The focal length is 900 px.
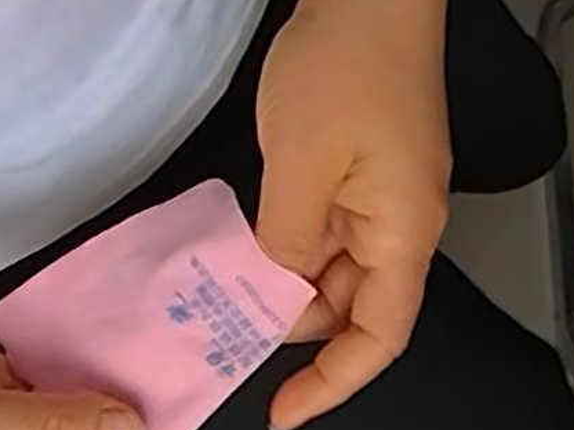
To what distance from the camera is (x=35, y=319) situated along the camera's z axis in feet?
0.948

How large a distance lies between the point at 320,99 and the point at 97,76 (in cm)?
11.3

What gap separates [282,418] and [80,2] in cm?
16.2

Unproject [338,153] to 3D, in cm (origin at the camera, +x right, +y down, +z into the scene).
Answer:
(1.4, -1.7, 25.3)

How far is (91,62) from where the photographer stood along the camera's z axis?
12.89 inches

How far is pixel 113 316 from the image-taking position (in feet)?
0.938

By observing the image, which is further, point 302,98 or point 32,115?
point 32,115

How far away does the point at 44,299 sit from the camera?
11.47 inches

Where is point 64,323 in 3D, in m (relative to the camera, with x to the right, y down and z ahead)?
(-0.072, 0.035, 0.287)

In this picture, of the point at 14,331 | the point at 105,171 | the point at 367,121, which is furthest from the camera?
the point at 105,171

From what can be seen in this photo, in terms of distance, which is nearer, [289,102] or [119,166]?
[289,102]

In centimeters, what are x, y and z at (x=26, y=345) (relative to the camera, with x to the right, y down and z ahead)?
(-8.4, 4.2, 28.6)

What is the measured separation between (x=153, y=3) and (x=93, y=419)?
158mm

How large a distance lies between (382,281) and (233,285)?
46mm

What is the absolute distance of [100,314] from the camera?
0.940 ft

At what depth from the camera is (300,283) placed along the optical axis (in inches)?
10.52

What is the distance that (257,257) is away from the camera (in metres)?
0.270

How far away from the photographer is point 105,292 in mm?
290

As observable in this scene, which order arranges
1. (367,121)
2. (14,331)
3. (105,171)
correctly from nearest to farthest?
(367,121) → (14,331) → (105,171)

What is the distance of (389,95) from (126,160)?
0.469ft

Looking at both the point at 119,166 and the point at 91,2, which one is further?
the point at 119,166

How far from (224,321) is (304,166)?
0.182 ft

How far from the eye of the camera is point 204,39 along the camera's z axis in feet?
1.165
